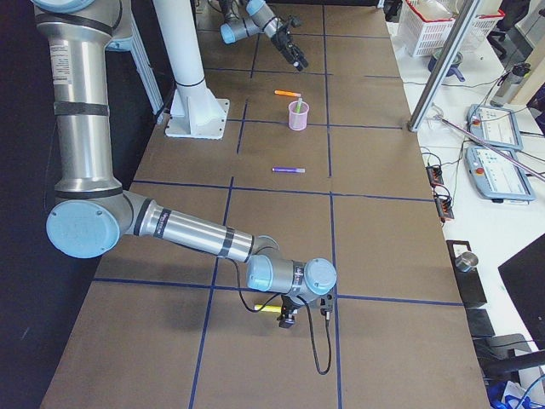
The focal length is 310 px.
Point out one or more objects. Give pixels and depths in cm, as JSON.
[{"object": "long metal rod", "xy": [450, 124], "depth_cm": 159.0}, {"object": "aluminium frame post", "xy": [464, 16], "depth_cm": 102.7}, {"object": "grey water bottle", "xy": [503, 90], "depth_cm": 161.7}, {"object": "black box under cup", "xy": [470, 285], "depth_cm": 106.5}, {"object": "blue pot with lid", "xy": [454, 71], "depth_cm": 176.1}, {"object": "pink mesh pen holder", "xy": [297, 116], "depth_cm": 141.1}]
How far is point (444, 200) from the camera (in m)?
1.297
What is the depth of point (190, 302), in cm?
99.8
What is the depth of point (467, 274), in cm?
108.5
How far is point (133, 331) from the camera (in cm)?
94.5
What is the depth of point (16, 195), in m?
0.799
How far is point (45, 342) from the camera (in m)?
0.985
